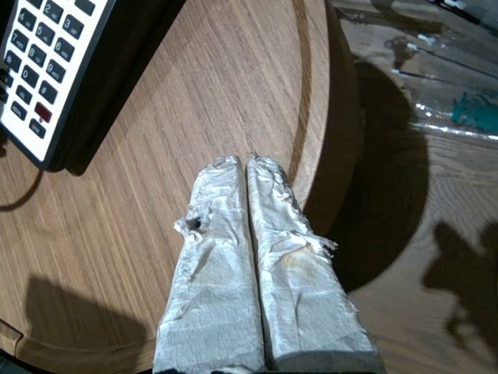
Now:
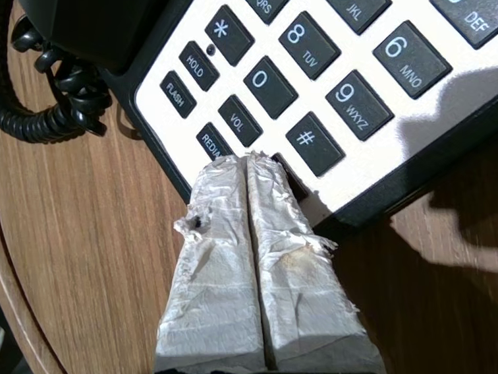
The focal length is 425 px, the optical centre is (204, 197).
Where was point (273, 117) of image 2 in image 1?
[35, 90]
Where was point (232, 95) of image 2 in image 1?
[21, 88]
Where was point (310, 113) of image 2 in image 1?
[46, 83]
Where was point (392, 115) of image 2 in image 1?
[67, 73]
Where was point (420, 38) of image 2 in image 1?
[66, 44]
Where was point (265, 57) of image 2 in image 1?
[27, 68]
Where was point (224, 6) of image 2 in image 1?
[10, 53]
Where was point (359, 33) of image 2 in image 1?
[51, 48]
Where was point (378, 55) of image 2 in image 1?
[58, 54]
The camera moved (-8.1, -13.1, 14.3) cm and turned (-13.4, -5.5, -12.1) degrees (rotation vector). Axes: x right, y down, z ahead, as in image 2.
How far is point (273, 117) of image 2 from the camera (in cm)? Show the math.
Same point in image 1: (35, 90)
Lens distortion: small
With the camera's turn undone = (35, 90) rotated by (13.4, 5.5, 12.1) degrees = (105, -51)
Shift in x = 105 - 273 = -168 px
Pixels from centre = 105 - 204 = -99 px
Depth = (focal length * move right - pixels from centre * move ahead) / shift = (425 * (-8.1) - (-99) * 14.3) / (-168) = (-3442.5 - (-1415.7)) / (-168) = -2026.8 / (-168) = 12.1 cm
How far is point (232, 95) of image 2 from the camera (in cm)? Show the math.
Same point in image 1: (21, 88)
Lens distortion: small
With the camera's turn undone = (21, 88) rotated by (13.4, 5.5, 12.1) degrees = (91, -56)
Shift in y = -56 - 95 = -151 px
Pixels from centre = -56 - 197 = -253 px
Depth = (focal length * move down - pixels from centre * move ahead) / shift = (425 * (-13.1) - (-253) * 14.3) / (-151) = (-5567.5 - (-3617.9)) / (-151) = -1949.6 / (-151) = 12.9 cm
